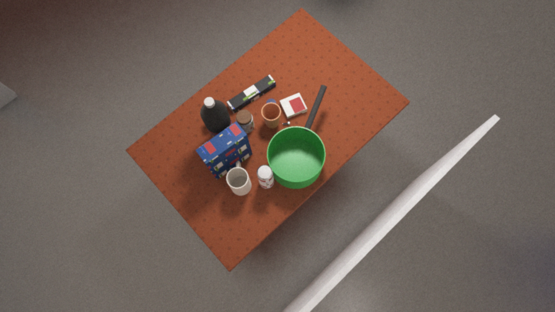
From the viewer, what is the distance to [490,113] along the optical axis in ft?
7.049

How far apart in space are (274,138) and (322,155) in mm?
182

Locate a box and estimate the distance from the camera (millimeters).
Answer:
[293, 106], 1495 millimeters

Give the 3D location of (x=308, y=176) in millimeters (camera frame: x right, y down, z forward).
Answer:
(114, 75, 1434)

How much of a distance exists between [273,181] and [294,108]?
0.297 meters

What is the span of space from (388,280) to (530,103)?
1258 millimetres

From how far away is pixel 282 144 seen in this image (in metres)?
1.474

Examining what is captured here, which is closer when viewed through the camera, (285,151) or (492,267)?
(285,151)

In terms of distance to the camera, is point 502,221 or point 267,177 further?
point 502,221

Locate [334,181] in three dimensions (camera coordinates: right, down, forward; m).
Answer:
(0.299, 0.134, 2.058)

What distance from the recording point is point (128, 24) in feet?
7.850

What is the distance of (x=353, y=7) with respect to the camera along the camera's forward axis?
2.384 meters

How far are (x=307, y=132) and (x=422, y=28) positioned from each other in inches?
53.94

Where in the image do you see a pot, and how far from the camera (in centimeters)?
(298, 152), 146.3 centimeters

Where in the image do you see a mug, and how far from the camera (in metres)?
(238, 180), 1.437 metres

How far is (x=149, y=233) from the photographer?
200.4 cm

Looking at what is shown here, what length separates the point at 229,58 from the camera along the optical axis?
2300 millimetres

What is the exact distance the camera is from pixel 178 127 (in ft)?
4.959

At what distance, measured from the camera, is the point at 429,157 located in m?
2.083

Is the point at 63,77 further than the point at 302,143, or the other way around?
the point at 63,77
